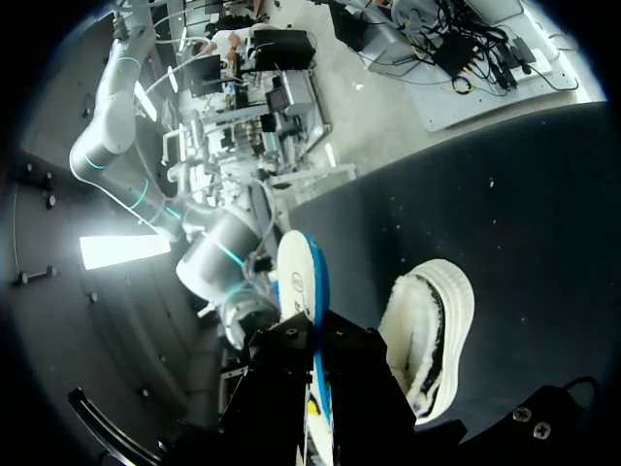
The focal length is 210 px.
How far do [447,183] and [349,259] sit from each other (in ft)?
0.820

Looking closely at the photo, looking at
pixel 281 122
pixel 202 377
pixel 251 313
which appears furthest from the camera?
pixel 202 377

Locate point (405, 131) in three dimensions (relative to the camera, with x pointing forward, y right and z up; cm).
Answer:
(92.0, 47.2, 57.6)

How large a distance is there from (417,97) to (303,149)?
1560mm

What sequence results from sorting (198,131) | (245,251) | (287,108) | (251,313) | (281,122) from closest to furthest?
(251,313) < (245,251) < (198,131) < (287,108) < (281,122)

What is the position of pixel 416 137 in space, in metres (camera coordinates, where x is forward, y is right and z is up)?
(0.868, 0.510, 0.519)

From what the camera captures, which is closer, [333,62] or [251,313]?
[251,313]

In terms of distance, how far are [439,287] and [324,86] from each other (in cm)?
186.5

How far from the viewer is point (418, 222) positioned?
19.4 centimetres

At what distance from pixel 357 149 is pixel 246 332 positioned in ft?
4.665

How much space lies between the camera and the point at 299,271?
0.118m

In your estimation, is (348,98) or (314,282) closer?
(314,282)

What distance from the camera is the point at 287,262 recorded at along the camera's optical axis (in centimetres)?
13.3

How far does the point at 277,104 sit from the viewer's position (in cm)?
149.0

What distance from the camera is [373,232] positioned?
280 mm

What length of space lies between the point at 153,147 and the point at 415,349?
5.164 m

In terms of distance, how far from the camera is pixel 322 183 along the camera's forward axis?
1929mm

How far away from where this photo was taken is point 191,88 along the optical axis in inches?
52.31

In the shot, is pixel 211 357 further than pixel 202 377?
Yes

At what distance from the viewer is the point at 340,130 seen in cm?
147.6

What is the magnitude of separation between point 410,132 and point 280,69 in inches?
57.07

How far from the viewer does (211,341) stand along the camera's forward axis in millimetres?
4181

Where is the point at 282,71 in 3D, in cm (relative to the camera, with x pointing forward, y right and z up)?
(143.8, -32.1, 158.1)
